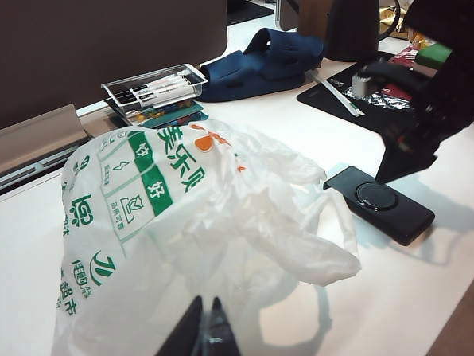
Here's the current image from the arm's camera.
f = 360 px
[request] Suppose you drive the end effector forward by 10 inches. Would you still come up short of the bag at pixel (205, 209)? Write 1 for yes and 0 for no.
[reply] 0
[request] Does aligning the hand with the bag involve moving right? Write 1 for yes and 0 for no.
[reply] 0
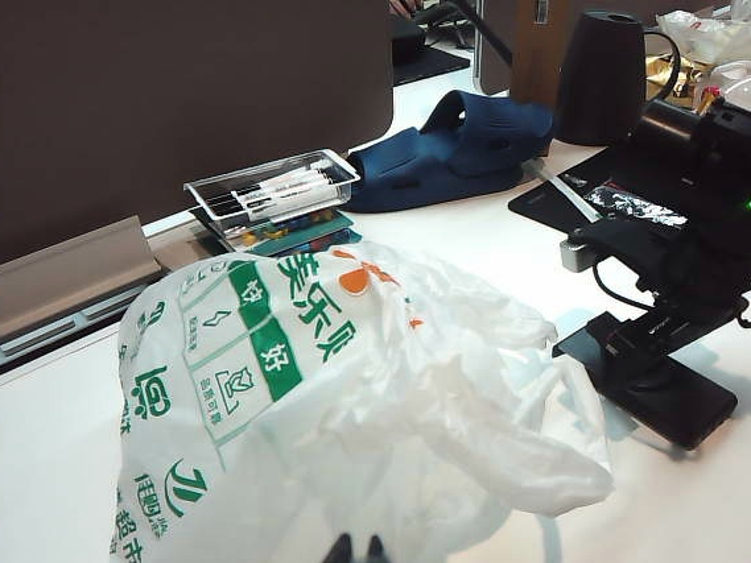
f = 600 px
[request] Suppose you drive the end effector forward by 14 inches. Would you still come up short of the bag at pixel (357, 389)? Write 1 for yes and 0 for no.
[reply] 0
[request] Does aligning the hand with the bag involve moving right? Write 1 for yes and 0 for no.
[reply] 0
